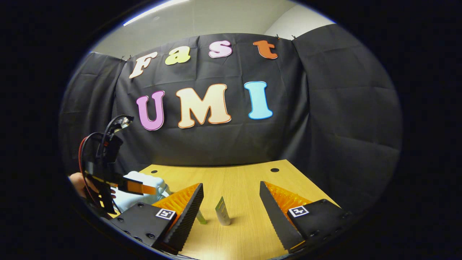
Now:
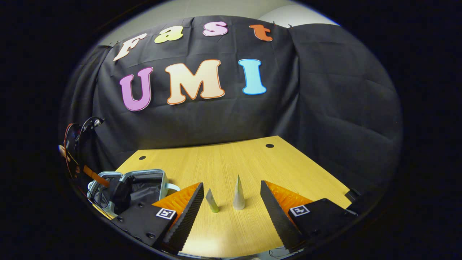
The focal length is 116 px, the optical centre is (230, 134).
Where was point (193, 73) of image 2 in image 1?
[201, 99]
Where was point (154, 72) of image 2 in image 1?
[166, 96]
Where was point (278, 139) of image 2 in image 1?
[285, 163]
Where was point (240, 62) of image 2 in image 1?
[246, 85]
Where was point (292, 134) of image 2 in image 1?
[301, 158]
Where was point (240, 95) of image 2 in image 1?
[246, 120]
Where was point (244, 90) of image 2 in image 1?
[250, 115]
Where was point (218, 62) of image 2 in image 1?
[224, 86]
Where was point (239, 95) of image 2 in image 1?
[246, 120]
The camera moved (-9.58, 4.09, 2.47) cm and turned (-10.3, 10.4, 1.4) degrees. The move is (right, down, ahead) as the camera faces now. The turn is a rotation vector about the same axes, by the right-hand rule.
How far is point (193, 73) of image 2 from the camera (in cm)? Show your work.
Same point in image 1: (201, 99)
Lens distortion: too large to triangulate
Depth by eye ≈ 60.6 cm
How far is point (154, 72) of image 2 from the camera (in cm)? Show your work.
Same point in image 1: (166, 96)
Lens distortion: too large to triangulate
Depth by eye ≈ 52.1 cm
